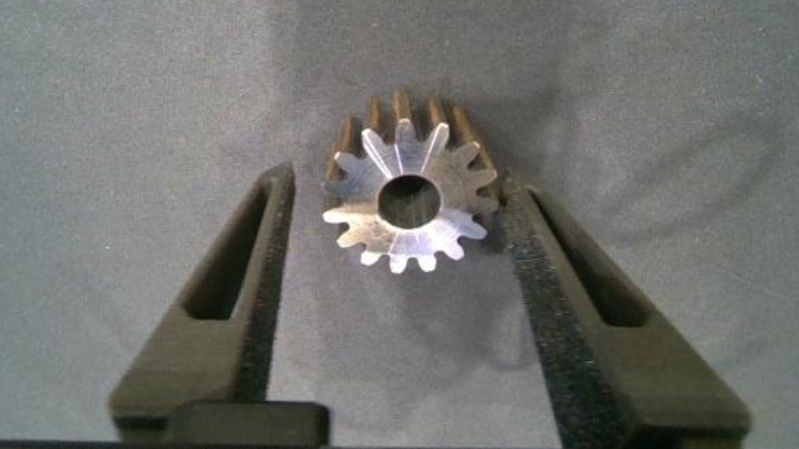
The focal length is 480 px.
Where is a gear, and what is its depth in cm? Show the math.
Position in the image: (407, 195)
Edge pixels: (361, 144), (463, 251)
Size in the image = √((463 - 361)² + (251 - 144)²) = 148 px
Physical size ≈ 3.8 cm
Distance from the camera = focal length · physical size / size in the image = 480 · 3.8 / 148 = 12.3 cm
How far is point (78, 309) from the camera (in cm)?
17.3
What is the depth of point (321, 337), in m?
0.175
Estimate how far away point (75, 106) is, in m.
0.137
